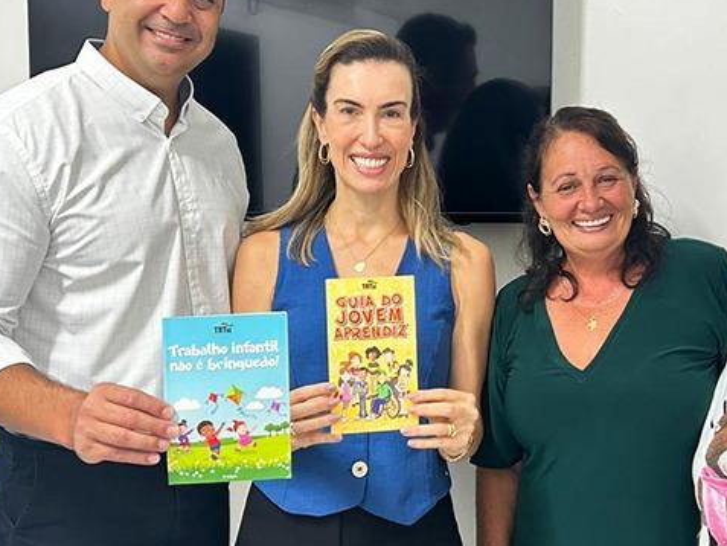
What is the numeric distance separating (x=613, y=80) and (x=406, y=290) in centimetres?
83

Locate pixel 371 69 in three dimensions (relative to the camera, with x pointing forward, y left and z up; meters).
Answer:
(1.62, -0.01, 0.33)

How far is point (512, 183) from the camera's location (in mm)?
2121

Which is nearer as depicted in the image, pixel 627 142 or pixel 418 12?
pixel 627 142

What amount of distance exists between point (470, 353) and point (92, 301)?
0.61 metres

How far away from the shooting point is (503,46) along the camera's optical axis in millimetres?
2076

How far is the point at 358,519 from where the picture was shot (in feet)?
5.24

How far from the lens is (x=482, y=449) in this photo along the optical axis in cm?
173

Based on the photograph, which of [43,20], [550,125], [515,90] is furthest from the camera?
[43,20]

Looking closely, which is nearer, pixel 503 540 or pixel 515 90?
pixel 503 540

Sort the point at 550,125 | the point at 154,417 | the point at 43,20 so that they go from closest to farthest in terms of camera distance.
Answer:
the point at 154,417
the point at 550,125
the point at 43,20

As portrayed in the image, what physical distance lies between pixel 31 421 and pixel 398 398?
52 cm

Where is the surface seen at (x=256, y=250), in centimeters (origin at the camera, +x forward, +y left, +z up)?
(171, 18, 4)

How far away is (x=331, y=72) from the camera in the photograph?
166 centimetres

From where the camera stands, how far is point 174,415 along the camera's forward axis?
1461 millimetres

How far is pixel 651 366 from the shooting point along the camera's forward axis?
1.57 m

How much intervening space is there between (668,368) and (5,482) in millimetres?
1065

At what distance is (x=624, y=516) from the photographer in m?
1.55

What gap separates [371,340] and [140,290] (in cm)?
38

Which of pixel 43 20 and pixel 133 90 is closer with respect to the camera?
pixel 133 90

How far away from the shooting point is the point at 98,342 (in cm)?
161

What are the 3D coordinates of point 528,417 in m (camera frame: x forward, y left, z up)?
(1.62, -0.27, -0.23)

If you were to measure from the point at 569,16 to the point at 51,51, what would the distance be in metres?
1.32
